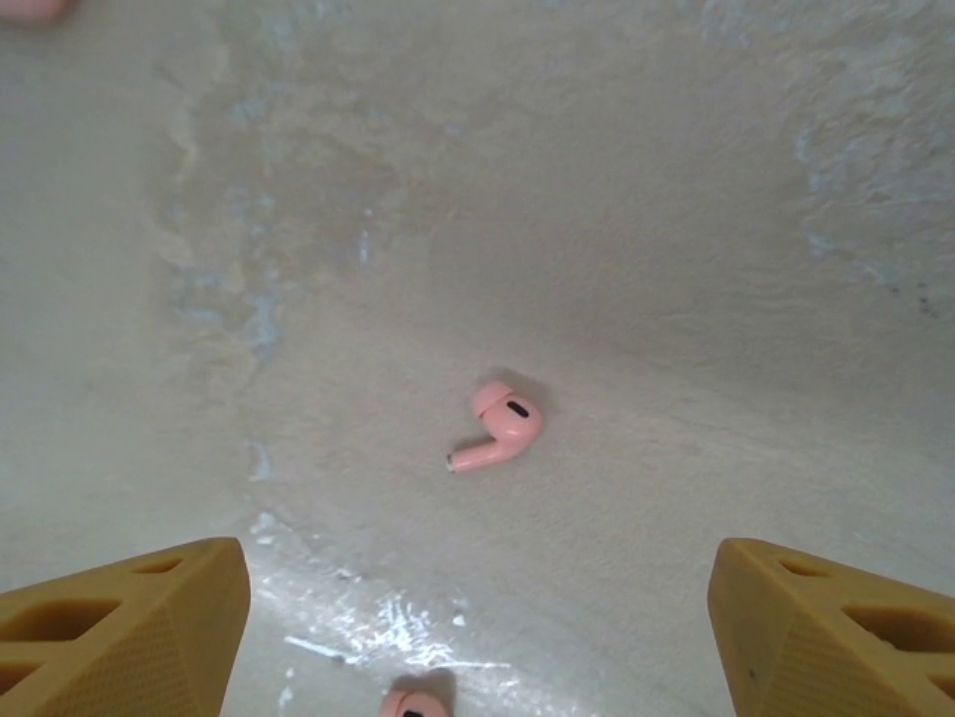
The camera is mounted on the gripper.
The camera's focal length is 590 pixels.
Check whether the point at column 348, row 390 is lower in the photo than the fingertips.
no
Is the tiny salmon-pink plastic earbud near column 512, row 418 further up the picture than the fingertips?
yes
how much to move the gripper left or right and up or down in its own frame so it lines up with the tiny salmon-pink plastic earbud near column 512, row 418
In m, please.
right 0.010 m and down 0.021 m
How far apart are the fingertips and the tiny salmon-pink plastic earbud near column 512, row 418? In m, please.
about 0.079 m
